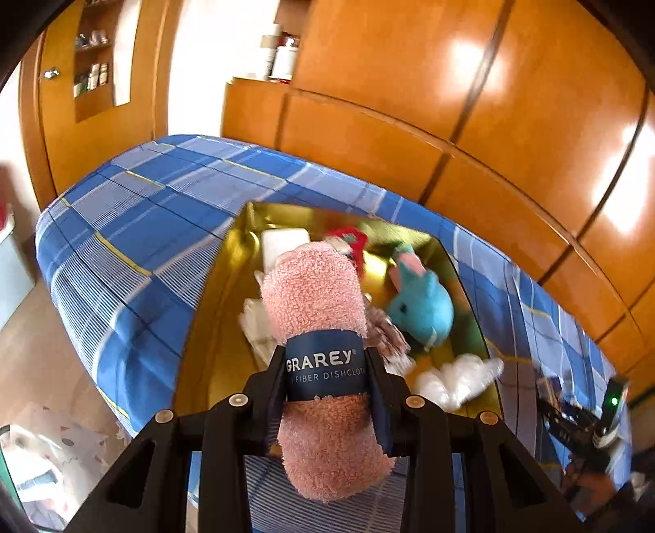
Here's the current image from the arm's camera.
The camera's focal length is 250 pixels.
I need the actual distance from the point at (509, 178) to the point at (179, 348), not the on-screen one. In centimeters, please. 60.8 cm
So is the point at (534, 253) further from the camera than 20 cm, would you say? Yes
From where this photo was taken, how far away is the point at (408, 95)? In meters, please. 0.370 m
